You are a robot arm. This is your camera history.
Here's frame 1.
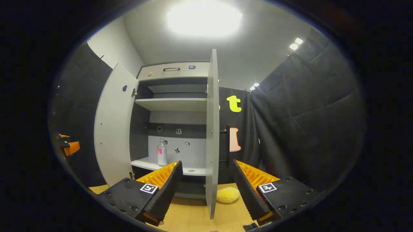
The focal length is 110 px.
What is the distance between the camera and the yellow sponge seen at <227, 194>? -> The camera sees the yellow sponge seen at <227, 194> at a depth of 498 mm.
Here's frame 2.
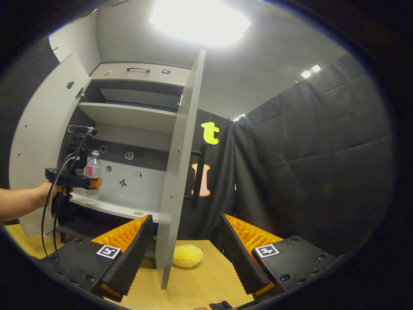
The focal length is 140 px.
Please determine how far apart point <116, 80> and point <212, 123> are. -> From point <116, 80> to point <212, 123> it is 1032 mm.
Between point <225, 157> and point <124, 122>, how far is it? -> A string stretched from point <124, 122> to point <225, 157> would measure 929 mm.
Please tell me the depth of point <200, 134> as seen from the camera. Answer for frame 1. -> The distance between the lens and point <200, 134> is 804 mm.
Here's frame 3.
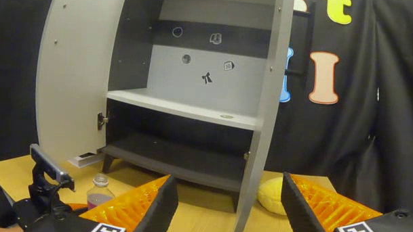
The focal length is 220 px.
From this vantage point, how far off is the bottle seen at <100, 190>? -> The bottle seen at <100, 190> is at a depth of 286 mm.
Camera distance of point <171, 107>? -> Point <171, 107> lies at roughly 630 mm from the camera.
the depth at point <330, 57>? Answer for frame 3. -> The distance from the camera to point <330, 57> is 983 mm.
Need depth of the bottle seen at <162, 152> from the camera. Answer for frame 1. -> The bottle seen at <162, 152> sits 522 mm from the camera.
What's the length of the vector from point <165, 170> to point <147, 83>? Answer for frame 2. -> Straight-line distance, point <165, 170> to point <147, 83>: 545 mm.
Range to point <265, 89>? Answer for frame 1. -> In camera coordinates, point <265, 89> has a depth of 1045 mm.
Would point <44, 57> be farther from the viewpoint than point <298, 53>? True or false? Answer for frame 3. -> false
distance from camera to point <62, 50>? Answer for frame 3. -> From where the picture was taken, point <62, 50> is about 424 mm away.
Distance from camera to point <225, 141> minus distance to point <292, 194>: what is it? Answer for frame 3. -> Along the depth axis, point <225, 141> lies beyond point <292, 194> by 787 mm.
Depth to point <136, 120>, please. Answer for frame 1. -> The depth of point <136, 120> is 598 mm.
